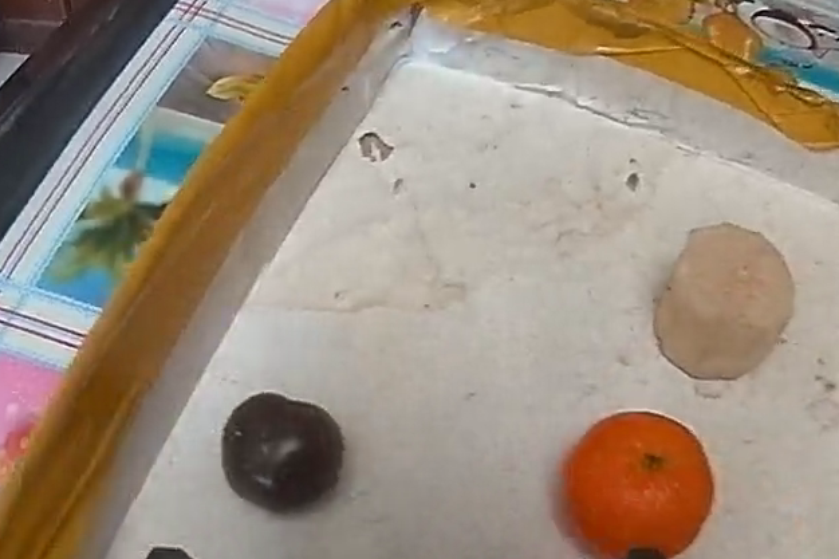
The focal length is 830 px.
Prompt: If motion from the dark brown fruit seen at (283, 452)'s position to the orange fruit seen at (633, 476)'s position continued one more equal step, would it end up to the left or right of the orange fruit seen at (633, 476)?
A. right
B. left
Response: A. right

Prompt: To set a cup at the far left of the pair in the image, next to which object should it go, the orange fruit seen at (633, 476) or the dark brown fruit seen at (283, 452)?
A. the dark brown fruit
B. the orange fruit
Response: A. the dark brown fruit

